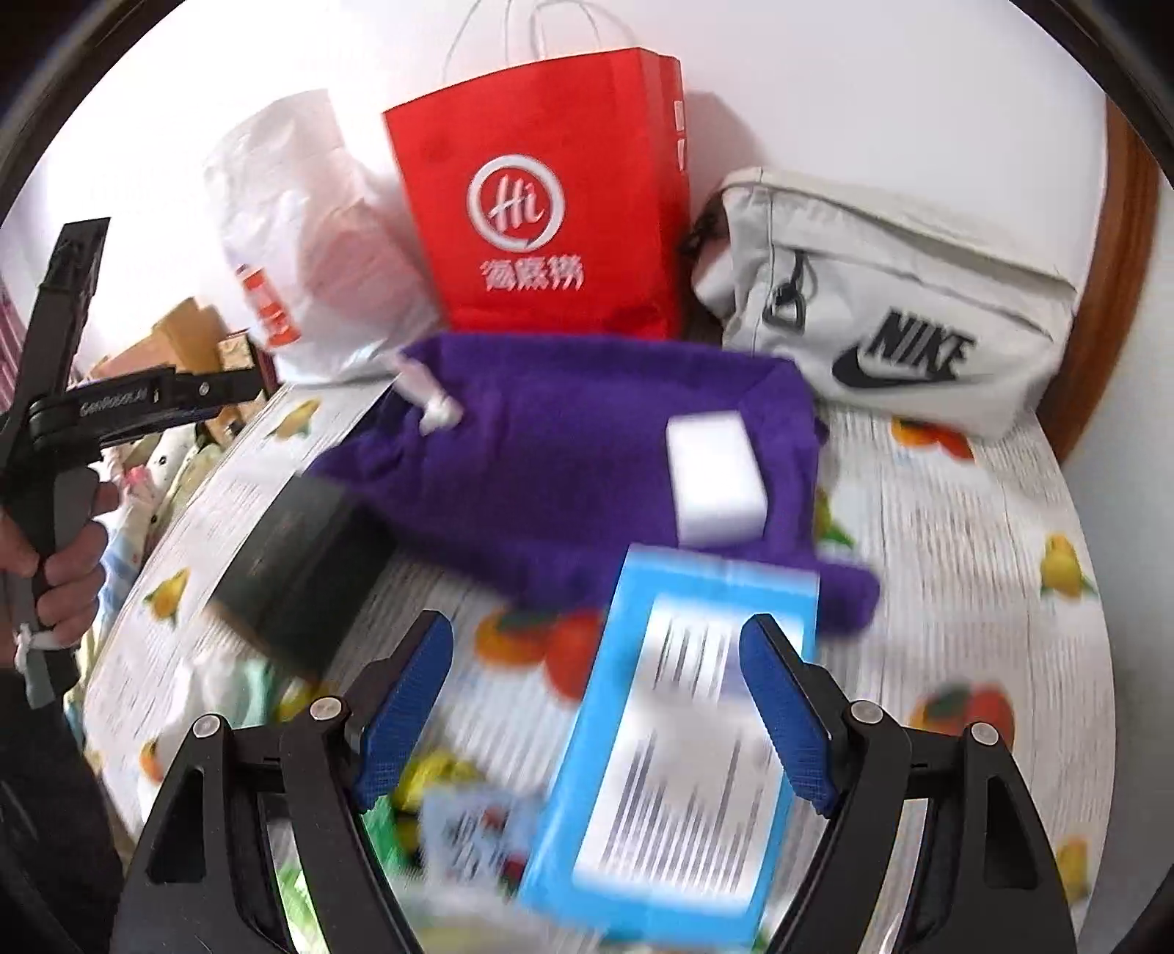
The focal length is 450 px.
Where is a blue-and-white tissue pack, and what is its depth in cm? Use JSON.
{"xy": [662, 823], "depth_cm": 12.6}
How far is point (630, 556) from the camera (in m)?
0.20
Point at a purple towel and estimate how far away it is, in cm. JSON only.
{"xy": [536, 494], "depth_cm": 30.1}
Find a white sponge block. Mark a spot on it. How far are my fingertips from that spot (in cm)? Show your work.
Where the fingertips would meet: at (599, 622), depth ≈ 12.9 cm
White sponge block: at (719, 494), depth ≈ 24.5 cm
Forward = object depth − fingertip depth = 24.5 − 12.9 = 11.6 cm
Right of the fingertips ≈ 6.7 cm
Down from the fingertips ≈ -3.8 cm
Straight-line distance = √(forward² + right² + down²) = √(11.6² + 6.7² + (-3.8)²) = 13.9 cm
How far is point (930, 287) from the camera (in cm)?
23.4
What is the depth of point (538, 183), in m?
0.28
